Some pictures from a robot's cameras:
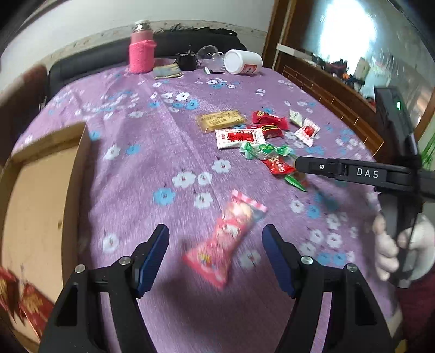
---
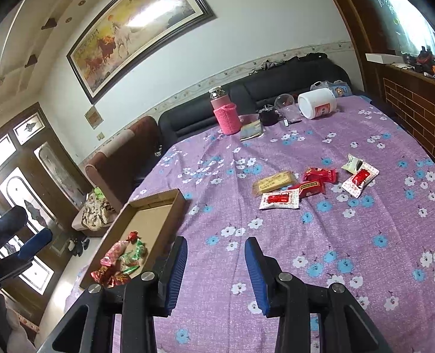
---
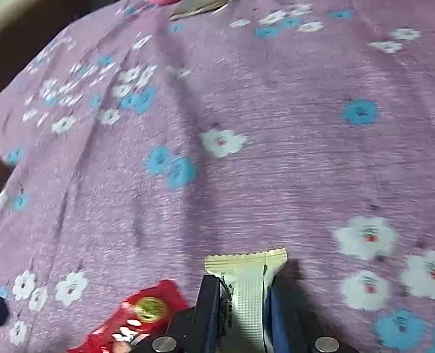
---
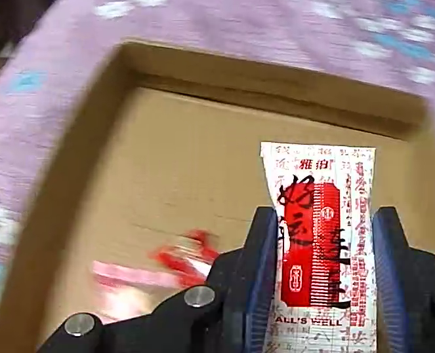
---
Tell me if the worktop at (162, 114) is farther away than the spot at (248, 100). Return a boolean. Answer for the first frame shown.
false
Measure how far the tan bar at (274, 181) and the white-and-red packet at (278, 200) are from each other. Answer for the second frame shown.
5.3 centimetres
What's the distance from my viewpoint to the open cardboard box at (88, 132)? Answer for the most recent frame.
22.6 centimetres
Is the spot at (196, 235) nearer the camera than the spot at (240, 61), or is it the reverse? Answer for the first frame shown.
the spot at (196, 235)
